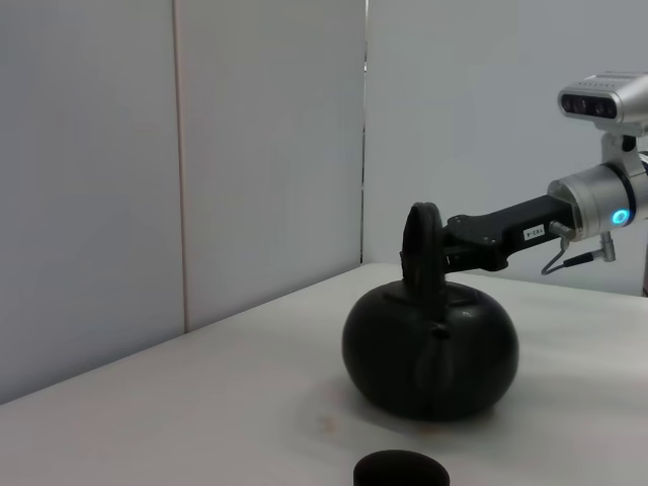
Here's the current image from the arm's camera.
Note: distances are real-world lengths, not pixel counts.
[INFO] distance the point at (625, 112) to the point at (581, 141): 0.386 m
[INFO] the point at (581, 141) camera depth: 0.798 m
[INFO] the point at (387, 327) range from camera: 0.433 m
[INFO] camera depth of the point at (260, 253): 0.746 m
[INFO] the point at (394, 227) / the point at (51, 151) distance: 0.563 m
